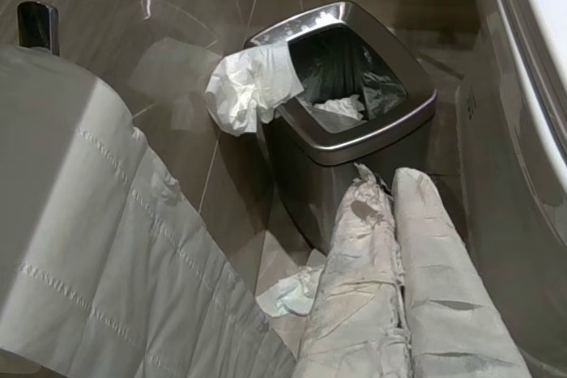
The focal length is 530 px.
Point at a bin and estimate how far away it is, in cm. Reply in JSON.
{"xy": [350, 57], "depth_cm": 70.5}
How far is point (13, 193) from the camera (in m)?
0.164
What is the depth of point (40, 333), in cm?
16.5
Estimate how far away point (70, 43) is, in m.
0.313
